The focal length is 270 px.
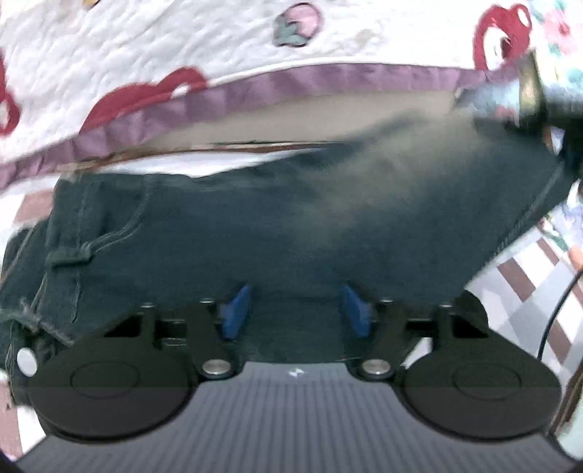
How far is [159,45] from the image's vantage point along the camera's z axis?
25.2 cm

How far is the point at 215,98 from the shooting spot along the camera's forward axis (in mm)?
328

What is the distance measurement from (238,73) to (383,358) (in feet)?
1.180

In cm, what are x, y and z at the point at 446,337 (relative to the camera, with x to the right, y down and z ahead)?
(4.6, 3.4, 6.8)

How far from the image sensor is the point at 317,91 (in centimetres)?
36.4

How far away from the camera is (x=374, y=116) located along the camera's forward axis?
42.3 centimetres

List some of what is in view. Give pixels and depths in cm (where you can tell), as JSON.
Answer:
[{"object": "white quilt", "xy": [182, 44], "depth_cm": 26.2}, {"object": "black cable", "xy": [558, 309]}]

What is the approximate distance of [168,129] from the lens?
0.335 meters

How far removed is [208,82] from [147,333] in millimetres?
334

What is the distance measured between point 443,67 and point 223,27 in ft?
1.228

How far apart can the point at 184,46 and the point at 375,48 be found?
286mm

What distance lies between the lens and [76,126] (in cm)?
27.3

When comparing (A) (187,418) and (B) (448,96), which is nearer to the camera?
(A) (187,418)

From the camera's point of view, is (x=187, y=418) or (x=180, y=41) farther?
(x=180, y=41)

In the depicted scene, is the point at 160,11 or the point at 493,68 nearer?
the point at 160,11

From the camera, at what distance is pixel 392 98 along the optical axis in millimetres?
406

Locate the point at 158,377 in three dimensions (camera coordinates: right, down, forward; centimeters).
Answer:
(-3.3, 3.7, 5.1)

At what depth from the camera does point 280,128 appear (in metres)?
0.393
